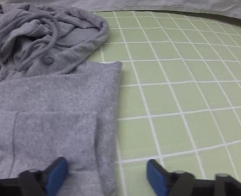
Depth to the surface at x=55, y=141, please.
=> 155 millimetres
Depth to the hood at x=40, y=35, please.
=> 245 millimetres
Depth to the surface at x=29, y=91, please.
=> 192 millimetres
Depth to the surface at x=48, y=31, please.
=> 251 millimetres
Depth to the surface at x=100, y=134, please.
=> 168 millimetres
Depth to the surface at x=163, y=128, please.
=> 195 millimetres
